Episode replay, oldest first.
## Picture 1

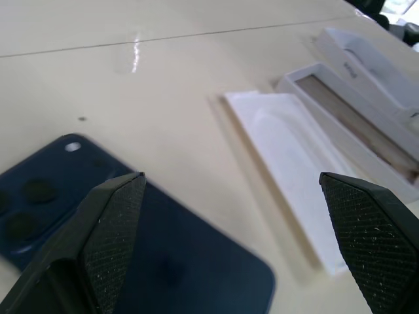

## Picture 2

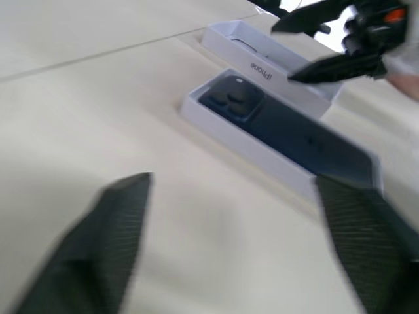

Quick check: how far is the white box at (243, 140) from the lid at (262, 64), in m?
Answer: 0.149 m
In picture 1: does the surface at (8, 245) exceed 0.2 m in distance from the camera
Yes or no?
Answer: no
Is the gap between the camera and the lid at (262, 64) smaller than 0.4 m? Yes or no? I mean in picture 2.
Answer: yes
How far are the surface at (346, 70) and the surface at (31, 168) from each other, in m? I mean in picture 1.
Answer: 0.399 m
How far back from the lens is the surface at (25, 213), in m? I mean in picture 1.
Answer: 0.123 m
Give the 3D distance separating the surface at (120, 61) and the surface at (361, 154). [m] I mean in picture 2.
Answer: 0.230 m
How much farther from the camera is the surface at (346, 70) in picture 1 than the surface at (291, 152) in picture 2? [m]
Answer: 0.185 m
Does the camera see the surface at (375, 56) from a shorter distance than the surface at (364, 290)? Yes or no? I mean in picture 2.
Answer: no
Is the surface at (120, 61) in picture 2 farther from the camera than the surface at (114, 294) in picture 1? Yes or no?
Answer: yes
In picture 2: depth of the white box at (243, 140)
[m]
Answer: 0.186 m
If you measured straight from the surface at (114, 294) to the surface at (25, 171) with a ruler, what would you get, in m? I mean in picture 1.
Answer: 0.100 m
